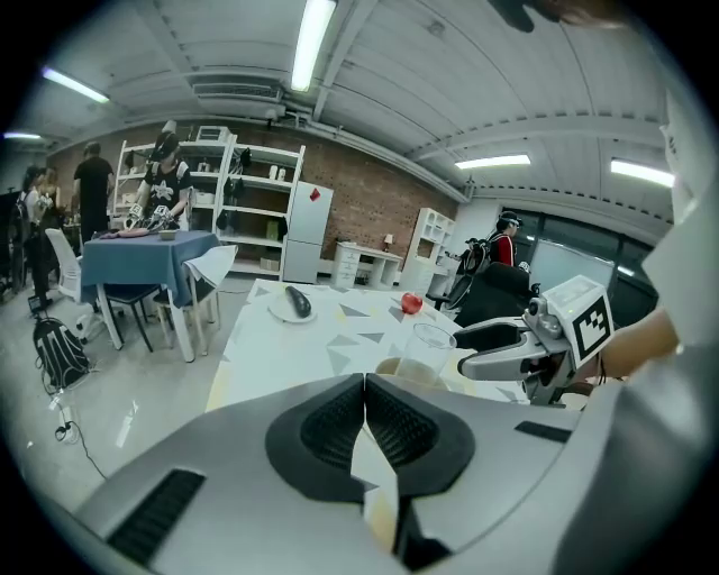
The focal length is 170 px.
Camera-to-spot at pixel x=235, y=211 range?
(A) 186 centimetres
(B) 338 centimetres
A
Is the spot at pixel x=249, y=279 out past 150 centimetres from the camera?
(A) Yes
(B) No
A
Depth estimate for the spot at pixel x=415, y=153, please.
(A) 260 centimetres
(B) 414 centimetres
A
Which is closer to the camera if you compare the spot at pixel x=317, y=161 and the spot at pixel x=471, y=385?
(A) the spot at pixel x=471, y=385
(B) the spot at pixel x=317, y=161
A
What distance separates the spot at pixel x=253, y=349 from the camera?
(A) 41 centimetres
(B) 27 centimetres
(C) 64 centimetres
B
